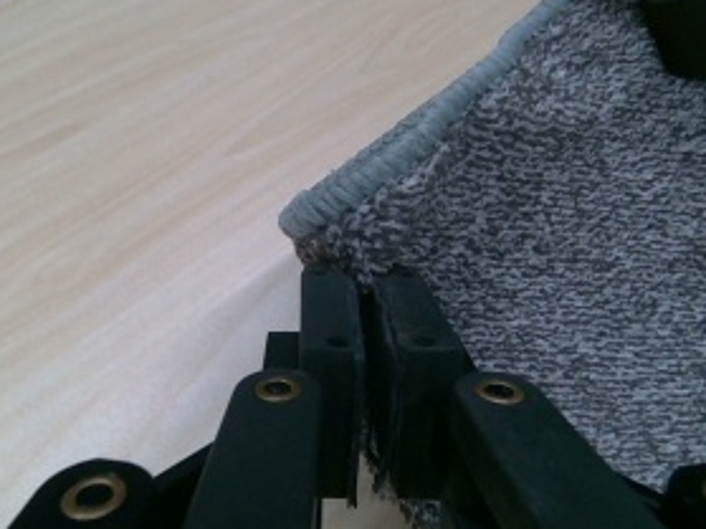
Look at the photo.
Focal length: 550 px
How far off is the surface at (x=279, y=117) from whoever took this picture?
22.8 cm
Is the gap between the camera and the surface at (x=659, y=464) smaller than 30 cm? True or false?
true
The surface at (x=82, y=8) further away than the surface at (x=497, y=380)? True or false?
true
